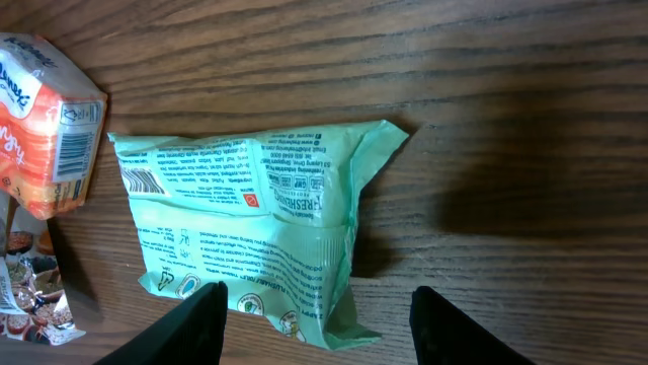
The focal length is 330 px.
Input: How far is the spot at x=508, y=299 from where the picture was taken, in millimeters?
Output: 112
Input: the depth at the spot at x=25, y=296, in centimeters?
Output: 19
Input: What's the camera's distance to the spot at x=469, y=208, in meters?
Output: 0.11
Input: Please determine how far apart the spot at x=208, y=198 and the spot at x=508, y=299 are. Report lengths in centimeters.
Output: 11
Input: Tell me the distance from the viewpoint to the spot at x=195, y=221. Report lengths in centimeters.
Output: 13
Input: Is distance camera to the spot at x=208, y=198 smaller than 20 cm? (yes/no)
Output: yes
